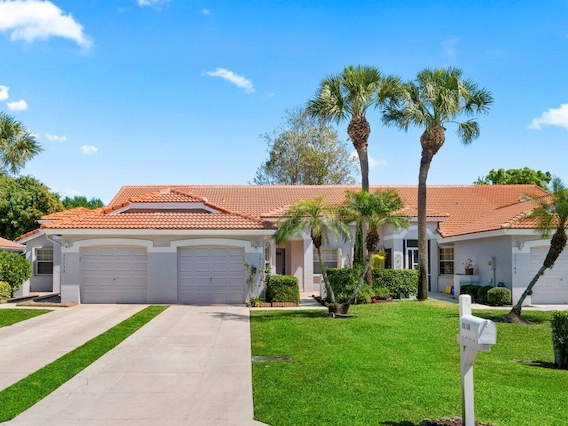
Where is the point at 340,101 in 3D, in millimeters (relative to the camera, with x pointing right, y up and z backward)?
(2294, 4526, -23931)

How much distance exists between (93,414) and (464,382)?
4844mm

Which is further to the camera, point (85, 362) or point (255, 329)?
point (255, 329)

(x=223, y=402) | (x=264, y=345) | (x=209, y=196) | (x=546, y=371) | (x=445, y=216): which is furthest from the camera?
(x=209, y=196)

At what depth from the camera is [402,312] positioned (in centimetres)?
1954

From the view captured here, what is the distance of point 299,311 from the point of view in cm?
2032

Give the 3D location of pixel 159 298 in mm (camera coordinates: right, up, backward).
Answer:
(-4731, -3249, -22328)

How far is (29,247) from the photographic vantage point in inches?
1126

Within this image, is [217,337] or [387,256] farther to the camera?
[387,256]

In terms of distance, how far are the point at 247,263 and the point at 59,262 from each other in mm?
10986

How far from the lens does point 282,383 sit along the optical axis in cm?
959

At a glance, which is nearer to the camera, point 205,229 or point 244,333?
point 244,333

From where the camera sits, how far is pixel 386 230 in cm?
2971

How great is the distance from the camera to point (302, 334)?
14974mm

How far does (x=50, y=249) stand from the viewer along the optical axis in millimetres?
28682

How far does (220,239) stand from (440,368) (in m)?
12.9

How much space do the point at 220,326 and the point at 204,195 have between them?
64.0ft

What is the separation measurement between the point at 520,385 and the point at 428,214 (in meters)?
19.6

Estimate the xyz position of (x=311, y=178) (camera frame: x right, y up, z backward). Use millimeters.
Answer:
(2297, 2881, -49214)

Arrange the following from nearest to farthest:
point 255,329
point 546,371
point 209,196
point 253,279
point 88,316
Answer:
1. point 546,371
2. point 255,329
3. point 88,316
4. point 253,279
5. point 209,196

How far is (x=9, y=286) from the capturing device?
79.7ft

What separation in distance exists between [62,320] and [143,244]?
512 cm

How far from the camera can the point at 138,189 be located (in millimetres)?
37220
